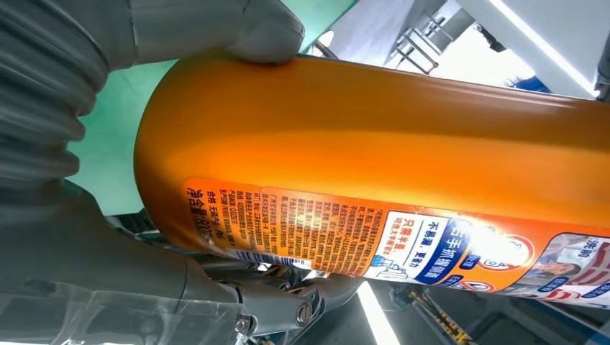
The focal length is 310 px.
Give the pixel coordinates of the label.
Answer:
[375,238]

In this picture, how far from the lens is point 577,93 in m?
1.38
